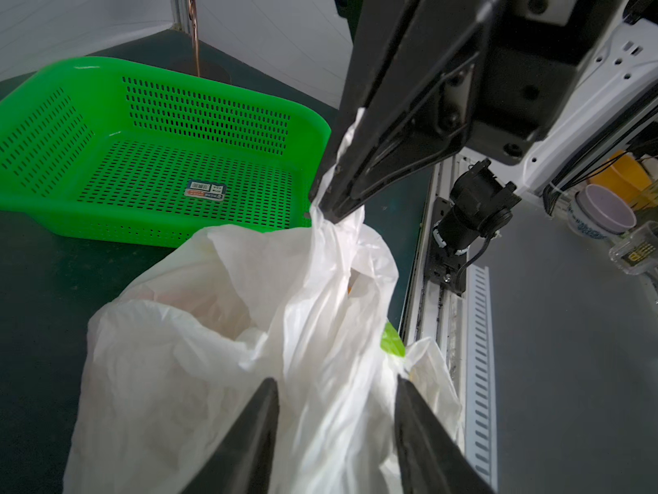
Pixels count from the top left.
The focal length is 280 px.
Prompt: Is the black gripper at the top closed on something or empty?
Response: closed on something

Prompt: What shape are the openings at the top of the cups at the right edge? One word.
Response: round

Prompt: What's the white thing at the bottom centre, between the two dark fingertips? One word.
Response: bag

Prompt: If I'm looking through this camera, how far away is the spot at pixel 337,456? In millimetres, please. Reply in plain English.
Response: 92 mm or so.

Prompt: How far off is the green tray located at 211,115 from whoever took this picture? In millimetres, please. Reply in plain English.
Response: Looks like 438 mm.

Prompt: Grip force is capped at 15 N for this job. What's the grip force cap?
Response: 15 N

